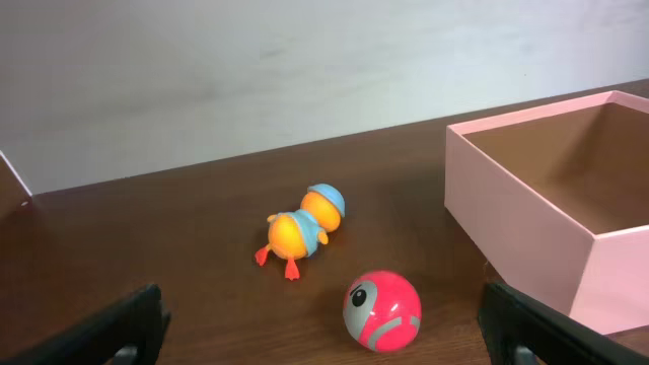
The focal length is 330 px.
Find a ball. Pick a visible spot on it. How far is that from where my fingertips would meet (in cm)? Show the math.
Where the fingertips would meet: at (322, 299), depth ≈ 9.5 cm
Ball: at (381, 307), depth ≈ 22.5 cm
Forward = object depth − fingertip depth = 22.5 − 9.5 = 13.0 cm
Right of the fingertips ≈ 3.9 cm
Down from the fingertips ≈ 5.2 cm
Distance = √(forward² + right² + down²) = √(13.0² + 3.9² + 5.2²) = 14.5 cm
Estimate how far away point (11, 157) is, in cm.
60.3
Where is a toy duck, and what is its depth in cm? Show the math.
Position in the image: (322, 202)
Edge pixels: (308, 188), (341, 219)
Size in the image = √((341 − 308)² + (219 − 188)²) = 45 px
Physical size ≈ 5.3 cm
Depth = focal length × physical size / size in the image = 330 × 5.3 / 45 = 38.9 cm
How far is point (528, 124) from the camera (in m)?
0.345
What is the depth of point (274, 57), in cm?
55.3
